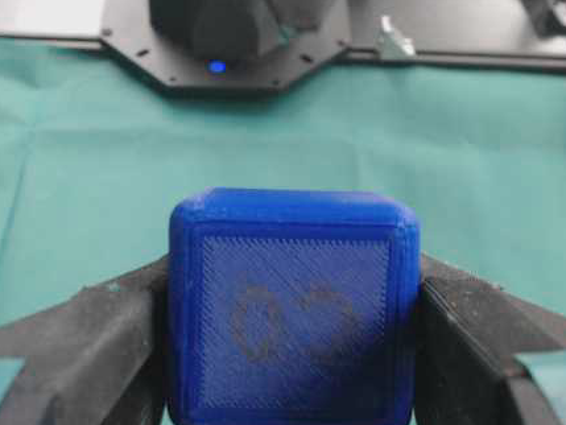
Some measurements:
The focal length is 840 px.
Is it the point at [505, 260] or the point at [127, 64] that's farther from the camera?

the point at [127, 64]

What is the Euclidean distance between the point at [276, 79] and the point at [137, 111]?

10.9 centimeters

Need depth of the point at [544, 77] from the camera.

70.0 centimeters

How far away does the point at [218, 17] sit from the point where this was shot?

63.8 centimeters

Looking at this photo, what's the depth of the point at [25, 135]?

62.0 centimeters

